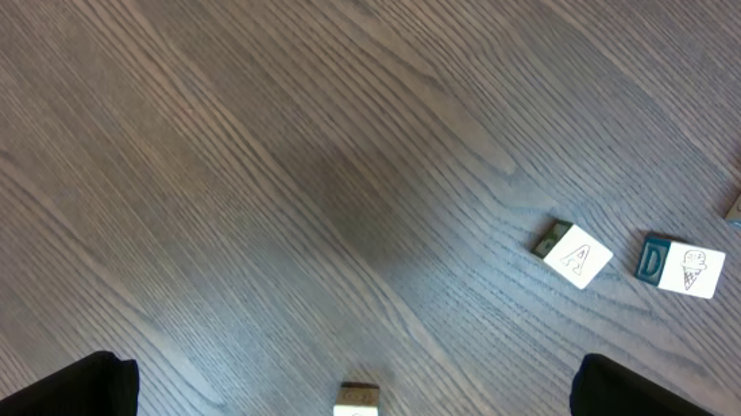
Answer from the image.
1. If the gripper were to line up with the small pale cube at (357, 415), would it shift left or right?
right
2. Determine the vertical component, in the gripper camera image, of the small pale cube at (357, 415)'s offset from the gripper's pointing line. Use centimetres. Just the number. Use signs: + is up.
-17.9
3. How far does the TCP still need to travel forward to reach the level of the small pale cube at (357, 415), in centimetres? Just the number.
14.2
